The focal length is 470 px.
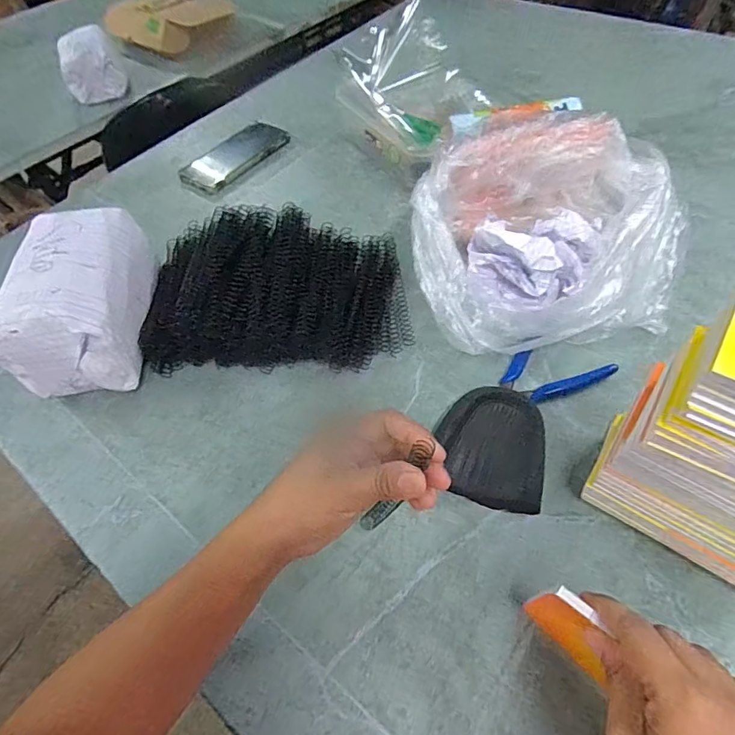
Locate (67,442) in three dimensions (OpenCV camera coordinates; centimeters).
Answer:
(-29.7, 7.5, 46.3)

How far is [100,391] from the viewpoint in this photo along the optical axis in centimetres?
49.4

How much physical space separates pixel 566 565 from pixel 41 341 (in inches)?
19.02

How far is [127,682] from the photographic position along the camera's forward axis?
26.8cm

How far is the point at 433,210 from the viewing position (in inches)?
18.75

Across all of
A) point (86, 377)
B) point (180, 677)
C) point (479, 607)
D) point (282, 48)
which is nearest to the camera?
point (180, 677)

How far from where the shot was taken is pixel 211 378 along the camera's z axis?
19.24 inches

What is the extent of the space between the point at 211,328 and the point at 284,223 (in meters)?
0.139

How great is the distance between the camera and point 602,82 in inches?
31.86

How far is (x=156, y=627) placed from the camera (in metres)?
0.277

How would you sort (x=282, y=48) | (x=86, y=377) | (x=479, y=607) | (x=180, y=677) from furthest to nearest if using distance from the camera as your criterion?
(x=282, y=48), (x=86, y=377), (x=479, y=607), (x=180, y=677)

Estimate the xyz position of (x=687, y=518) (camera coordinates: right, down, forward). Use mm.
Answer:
(223, 105, 327)

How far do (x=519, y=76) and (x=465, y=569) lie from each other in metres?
0.828

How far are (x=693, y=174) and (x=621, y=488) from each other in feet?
1.636

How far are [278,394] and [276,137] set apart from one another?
50.6 centimetres

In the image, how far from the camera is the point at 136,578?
0.388 m

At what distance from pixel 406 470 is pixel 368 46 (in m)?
0.709

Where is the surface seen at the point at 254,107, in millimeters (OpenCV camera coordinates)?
(-196, -449, 811)

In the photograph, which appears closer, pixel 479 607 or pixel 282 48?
pixel 479 607

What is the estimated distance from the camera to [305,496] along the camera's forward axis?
278 millimetres

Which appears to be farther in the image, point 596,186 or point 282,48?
point 282,48

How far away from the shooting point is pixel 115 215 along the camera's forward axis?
1.632 ft
